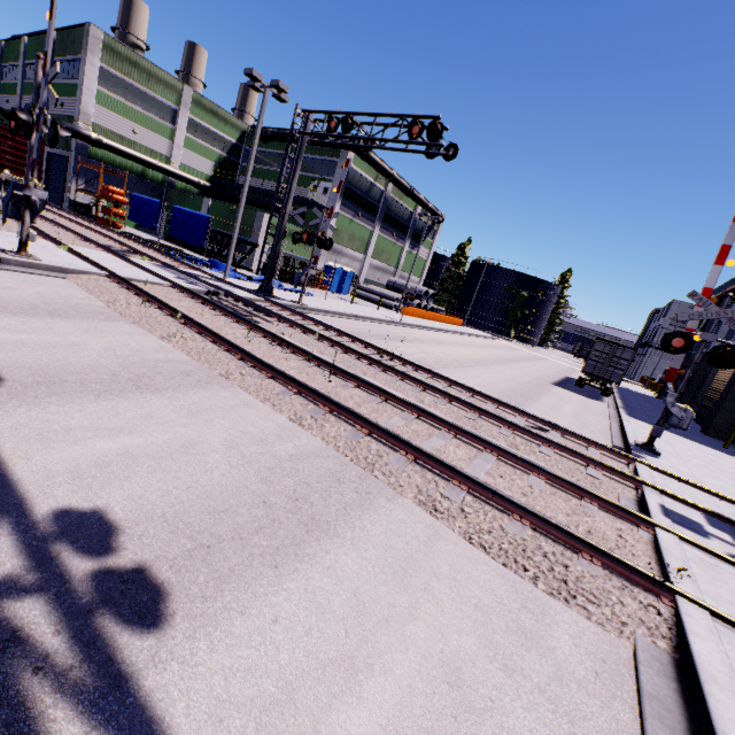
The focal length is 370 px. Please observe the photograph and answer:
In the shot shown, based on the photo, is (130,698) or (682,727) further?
(682,727)

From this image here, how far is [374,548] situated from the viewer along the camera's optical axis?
3971 millimetres

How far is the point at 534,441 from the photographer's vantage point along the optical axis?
30.6ft

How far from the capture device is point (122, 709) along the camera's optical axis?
2080mm

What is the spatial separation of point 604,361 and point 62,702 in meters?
26.8

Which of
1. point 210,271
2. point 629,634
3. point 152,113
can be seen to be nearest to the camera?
point 629,634

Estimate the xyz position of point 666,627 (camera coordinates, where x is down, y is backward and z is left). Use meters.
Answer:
(2.84, -4.02, -3.27)

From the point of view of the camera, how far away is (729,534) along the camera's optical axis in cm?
693

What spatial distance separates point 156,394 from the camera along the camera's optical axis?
575 centimetres

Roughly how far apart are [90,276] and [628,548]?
14851mm

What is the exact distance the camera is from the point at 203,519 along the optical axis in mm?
3605

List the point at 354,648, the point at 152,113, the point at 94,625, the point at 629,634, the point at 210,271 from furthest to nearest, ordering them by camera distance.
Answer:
the point at 152,113
the point at 210,271
the point at 629,634
the point at 354,648
the point at 94,625

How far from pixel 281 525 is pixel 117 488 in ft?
5.44

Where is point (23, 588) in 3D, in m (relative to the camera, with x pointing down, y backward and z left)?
(1.51, -2.52, 2.35)

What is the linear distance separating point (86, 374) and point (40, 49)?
51949 millimetres

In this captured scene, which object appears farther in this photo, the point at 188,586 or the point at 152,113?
the point at 152,113

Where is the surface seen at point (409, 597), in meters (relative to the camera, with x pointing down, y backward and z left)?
(2.18, -3.47, -0.40)

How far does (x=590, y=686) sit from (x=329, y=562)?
98.0 inches

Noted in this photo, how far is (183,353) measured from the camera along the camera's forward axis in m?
7.88

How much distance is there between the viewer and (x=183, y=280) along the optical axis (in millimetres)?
15352

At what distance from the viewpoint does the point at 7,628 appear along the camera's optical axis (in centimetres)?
227

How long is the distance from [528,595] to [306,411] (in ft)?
14.2
